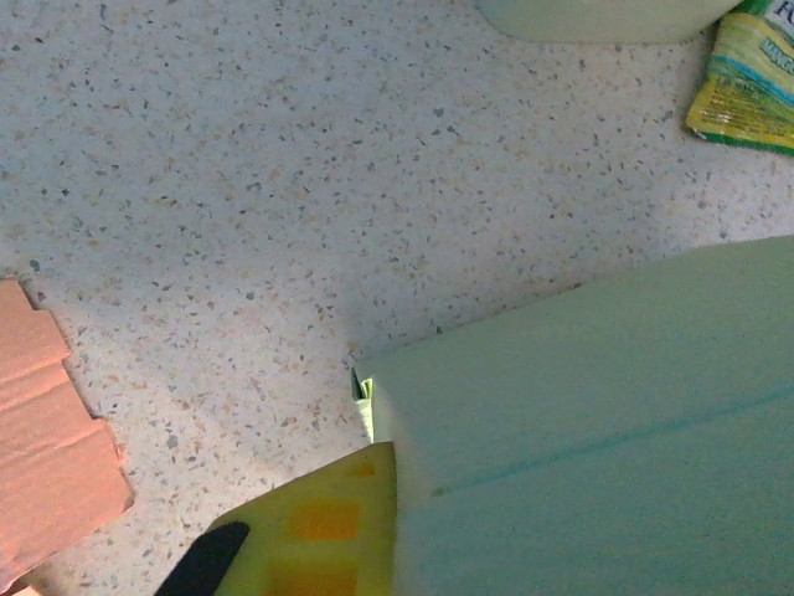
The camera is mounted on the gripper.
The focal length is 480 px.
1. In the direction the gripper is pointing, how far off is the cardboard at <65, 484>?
~2.0 in
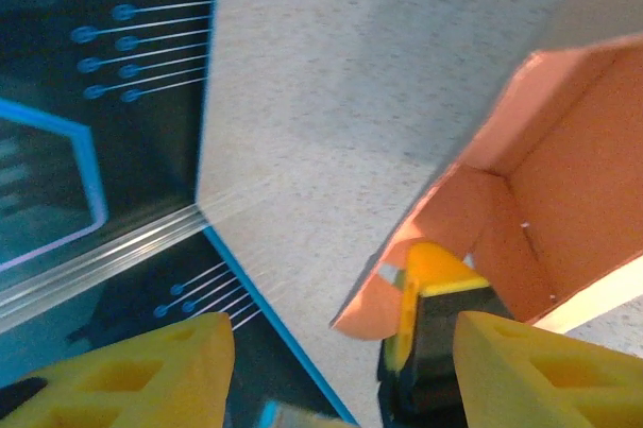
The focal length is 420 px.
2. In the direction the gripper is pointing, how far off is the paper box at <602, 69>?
~5.8 in
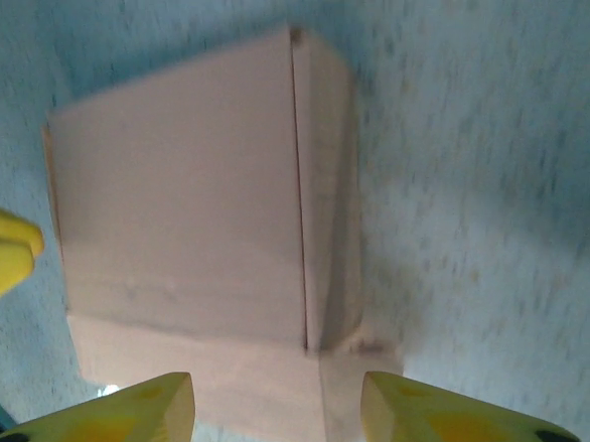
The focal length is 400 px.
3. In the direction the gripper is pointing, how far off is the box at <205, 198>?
~2.7 in
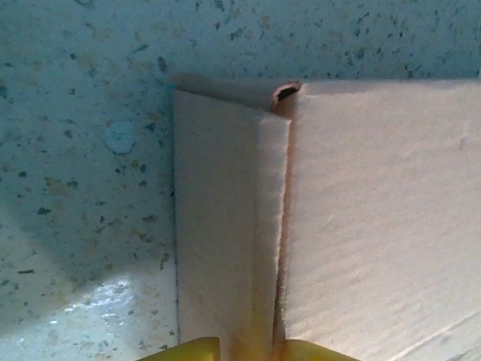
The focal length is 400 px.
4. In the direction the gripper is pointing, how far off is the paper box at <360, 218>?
~0.9 in
